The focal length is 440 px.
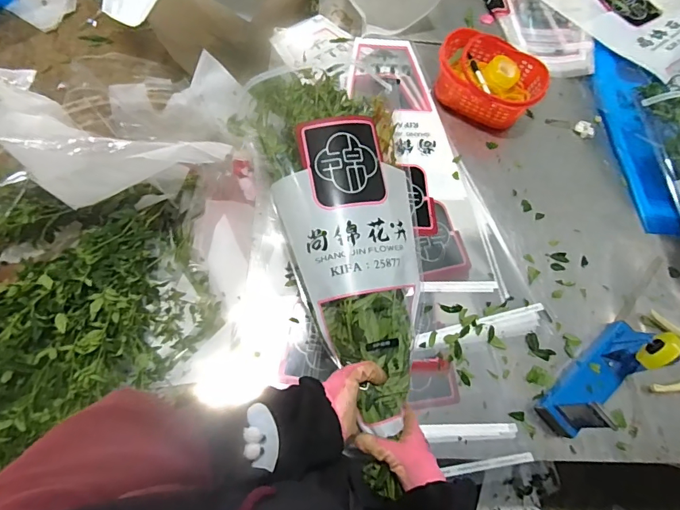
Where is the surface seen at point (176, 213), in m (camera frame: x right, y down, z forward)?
(-0.453, -0.114, 1.207)

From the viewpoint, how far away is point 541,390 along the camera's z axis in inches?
27.69

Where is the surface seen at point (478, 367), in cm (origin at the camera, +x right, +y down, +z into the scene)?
(22.2, 18.1, 70.1)

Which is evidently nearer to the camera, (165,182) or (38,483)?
(38,483)

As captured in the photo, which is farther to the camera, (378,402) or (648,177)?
(648,177)

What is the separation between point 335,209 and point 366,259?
0.267 ft

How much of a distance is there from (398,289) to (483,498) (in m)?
1.087

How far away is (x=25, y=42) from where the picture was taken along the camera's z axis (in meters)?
1.811

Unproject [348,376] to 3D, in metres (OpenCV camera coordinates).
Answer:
(0.010, 0.149, 0.534)

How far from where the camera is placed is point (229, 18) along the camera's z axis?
1295mm

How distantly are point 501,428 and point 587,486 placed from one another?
96.8cm

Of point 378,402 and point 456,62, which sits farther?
point 456,62

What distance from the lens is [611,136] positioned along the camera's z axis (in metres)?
0.889

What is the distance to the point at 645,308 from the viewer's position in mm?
775

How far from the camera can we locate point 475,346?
0.712 meters

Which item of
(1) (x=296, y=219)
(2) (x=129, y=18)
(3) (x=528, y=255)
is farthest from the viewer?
(2) (x=129, y=18)

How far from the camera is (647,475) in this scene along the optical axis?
1.394 metres

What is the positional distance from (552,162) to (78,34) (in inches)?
73.47

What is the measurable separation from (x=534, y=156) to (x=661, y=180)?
0.809 feet

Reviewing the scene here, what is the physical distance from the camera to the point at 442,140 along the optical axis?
0.822 m

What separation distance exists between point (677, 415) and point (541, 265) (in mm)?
320

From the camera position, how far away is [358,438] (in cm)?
53.9

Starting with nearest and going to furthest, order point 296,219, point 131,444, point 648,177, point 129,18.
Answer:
point 131,444 < point 296,219 < point 648,177 < point 129,18
